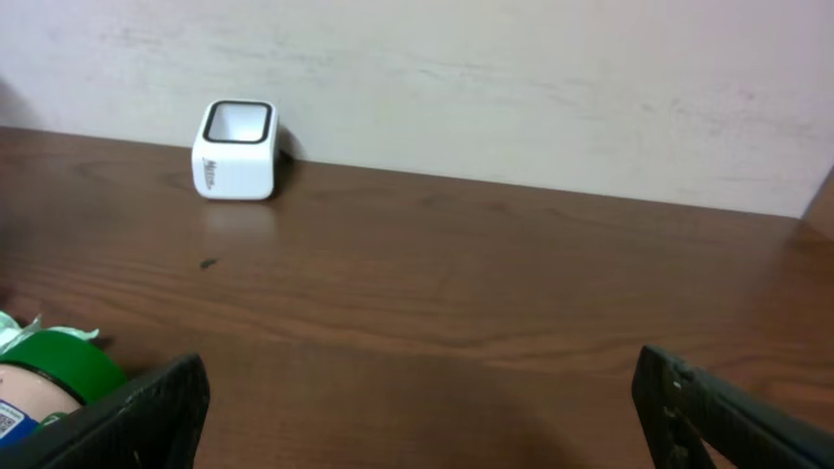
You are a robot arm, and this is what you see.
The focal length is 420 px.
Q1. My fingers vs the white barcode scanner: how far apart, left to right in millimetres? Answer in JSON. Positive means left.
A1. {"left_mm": 203}

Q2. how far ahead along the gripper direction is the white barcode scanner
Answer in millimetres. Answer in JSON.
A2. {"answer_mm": 389}

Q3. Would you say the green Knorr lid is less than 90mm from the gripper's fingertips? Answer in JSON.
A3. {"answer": false}

